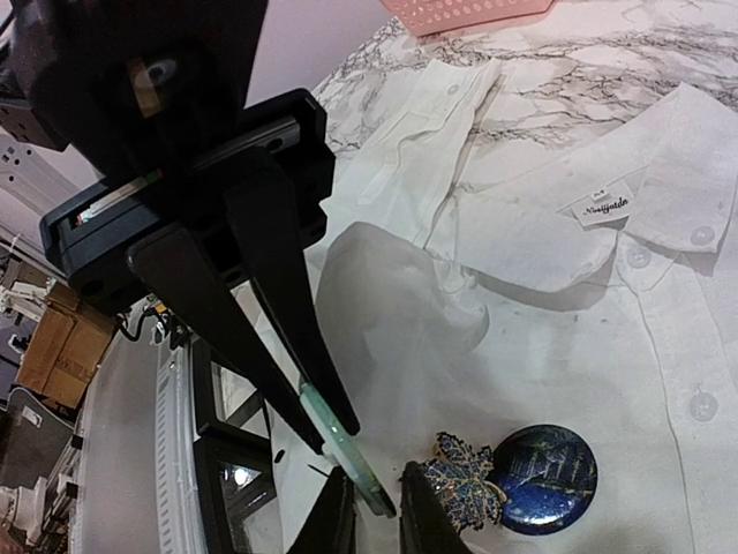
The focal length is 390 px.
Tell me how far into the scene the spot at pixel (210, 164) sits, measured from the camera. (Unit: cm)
10.7cm, roughly.

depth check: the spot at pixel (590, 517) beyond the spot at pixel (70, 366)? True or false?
False

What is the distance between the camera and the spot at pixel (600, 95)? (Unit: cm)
The camera is 21.0cm from the spot at pixel (600, 95).

